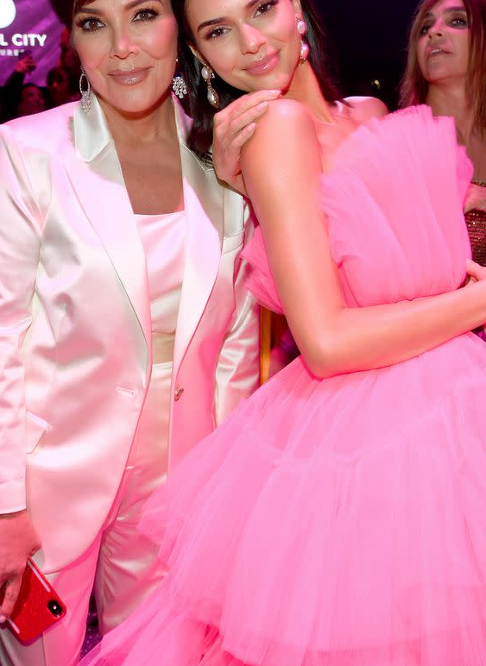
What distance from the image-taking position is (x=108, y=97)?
1.82 meters

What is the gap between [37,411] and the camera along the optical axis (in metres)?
1.79

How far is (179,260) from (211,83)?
1.53ft

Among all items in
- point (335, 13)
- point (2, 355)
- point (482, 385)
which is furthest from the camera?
point (335, 13)

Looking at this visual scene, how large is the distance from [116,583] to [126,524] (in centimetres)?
21

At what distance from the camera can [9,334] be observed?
171 centimetres

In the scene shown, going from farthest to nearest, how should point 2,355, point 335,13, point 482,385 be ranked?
point 335,13 > point 2,355 > point 482,385

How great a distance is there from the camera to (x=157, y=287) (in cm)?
185

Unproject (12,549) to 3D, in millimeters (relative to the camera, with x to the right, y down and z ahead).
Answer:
(-521, 488, 1747)

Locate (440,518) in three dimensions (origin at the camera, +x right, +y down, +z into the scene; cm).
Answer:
(32, 30, 125)

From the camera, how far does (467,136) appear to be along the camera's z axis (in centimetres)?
277

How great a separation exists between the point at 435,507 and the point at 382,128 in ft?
2.46

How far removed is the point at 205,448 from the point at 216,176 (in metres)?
0.71

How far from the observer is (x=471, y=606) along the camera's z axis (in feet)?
3.94

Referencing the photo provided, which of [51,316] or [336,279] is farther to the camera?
[51,316]

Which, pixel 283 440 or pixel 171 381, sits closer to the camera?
pixel 283 440

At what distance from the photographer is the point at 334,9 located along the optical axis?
18.1 ft

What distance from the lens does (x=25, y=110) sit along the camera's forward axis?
231 inches

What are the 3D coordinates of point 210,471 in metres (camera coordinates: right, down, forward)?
(-0.07, 0.28, 1.54)

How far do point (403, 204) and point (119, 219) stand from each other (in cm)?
64

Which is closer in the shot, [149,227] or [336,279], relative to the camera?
[336,279]

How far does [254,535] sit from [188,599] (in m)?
0.17

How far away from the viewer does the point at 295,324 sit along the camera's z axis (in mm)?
1442
